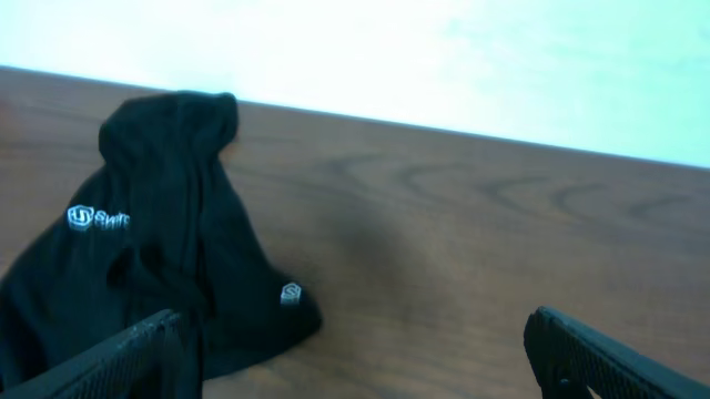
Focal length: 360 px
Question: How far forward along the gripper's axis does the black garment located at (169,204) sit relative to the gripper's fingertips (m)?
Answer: The black garment located at (169,204) is 0.254 metres ahead.

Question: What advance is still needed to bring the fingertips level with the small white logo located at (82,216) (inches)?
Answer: About 9.4 inches.

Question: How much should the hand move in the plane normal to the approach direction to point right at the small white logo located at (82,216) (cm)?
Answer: The alignment correction needed for the small white logo located at (82,216) in the gripper frame is 27.4 centimetres left and 9.9 centimetres down.

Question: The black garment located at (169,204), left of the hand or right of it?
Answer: From what I can see, left.

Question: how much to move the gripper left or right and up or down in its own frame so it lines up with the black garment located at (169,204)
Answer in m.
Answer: To line the gripper up with the black garment located at (169,204) in its own frame, it should move 0.191 metres left and 0.092 metres down.

